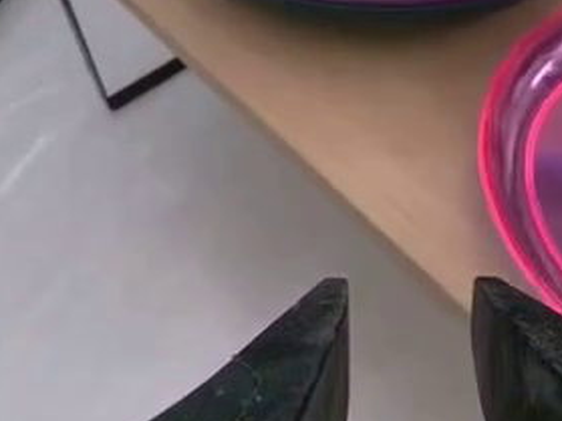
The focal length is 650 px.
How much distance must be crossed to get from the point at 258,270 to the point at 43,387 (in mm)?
123

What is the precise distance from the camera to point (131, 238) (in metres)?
0.384

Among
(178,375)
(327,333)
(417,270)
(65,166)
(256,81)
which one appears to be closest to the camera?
(327,333)

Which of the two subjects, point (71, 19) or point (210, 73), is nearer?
point (210, 73)

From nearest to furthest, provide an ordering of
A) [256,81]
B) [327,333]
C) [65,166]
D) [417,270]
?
[327,333], [417,270], [256,81], [65,166]

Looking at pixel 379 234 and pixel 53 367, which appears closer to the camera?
pixel 379 234

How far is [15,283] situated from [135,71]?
159 millimetres

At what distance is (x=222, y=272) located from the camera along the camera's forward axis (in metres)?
0.368

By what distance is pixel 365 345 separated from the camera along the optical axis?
339 millimetres

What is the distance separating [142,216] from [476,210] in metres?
0.235

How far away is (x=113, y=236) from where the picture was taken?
1.265 ft

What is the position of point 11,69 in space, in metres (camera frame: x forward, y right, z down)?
(0.457, -0.179, -0.095)

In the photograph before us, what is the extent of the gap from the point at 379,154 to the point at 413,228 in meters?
0.030

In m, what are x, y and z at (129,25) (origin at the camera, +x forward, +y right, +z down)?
(0.470, -0.105, -0.130)

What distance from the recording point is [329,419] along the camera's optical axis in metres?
0.082

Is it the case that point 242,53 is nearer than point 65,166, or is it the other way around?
point 242,53

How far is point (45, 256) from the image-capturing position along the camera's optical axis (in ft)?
1.254

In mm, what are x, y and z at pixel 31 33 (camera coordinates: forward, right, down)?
(474, -173, -124)

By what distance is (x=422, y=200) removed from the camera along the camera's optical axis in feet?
0.677

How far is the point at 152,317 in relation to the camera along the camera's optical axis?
35.8 centimetres

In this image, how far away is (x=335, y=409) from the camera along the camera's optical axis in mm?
89

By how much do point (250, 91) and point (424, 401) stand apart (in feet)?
0.600

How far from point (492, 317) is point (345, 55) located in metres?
0.168
